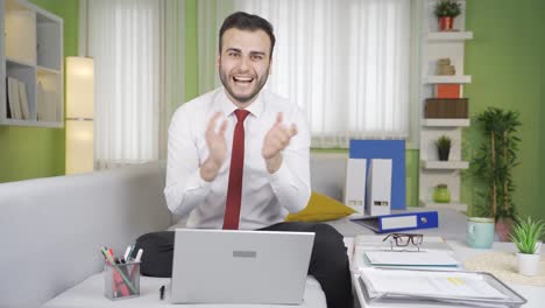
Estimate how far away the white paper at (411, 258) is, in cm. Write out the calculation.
Edge pixels: (366, 258), (455, 258)
Actual span across the view ~ 24.2 cm
Span in the image = 455 - 366 = 89 px
Focal length ~ 600 px
Distance = focal length * actual span / span in the image = 600 * 24.2 / 89 = 163.1 cm
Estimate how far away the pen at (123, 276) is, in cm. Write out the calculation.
Edge pixels: (103, 246), (134, 295)
Actual span across the view ~ 15.5 cm
Span in the image = sqrt((134 - 103)**2 + (295 - 246)**2) = 58 px
Distance = focal length * actual span / span in the image = 600 * 15.5 / 58 = 160.3 cm
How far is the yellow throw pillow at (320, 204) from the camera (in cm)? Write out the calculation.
Edge pixels: (289, 213), (353, 213)
Actual span across the view ~ 33.3 cm
Span in the image = 353 - 289 = 64 px
Distance = focal length * actual span / span in the image = 600 * 33.3 / 64 = 312.2 cm
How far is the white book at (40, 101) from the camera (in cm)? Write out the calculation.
Edge pixels: (40, 83), (40, 121)
Actual span across the view ~ 26.7 cm
Span in the image = 121 - 83 = 38 px
Distance = focal length * actual span / span in the image = 600 * 26.7 / 38 = 421.6 cm
